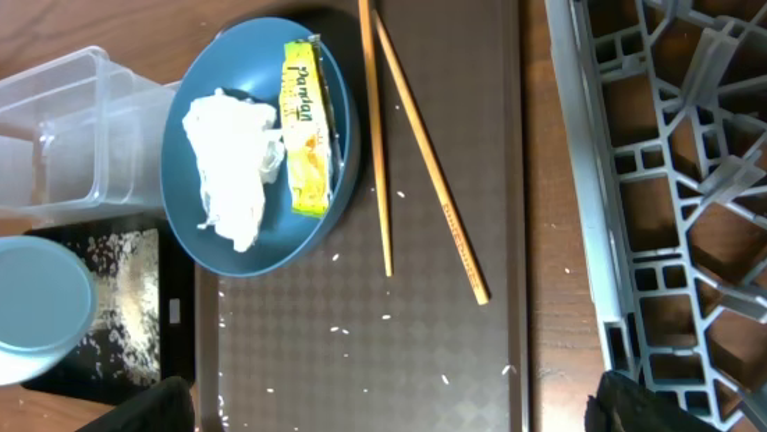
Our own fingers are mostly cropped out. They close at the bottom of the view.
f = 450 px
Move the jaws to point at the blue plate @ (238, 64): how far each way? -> Left: 12.8 centimetres, then up: 5.4 centimetres
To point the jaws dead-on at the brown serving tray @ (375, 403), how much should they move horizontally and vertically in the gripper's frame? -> Left: 0.8 centimetres, then down: 17.6 centimetres
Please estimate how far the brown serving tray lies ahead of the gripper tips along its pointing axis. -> 19.0 centimetres
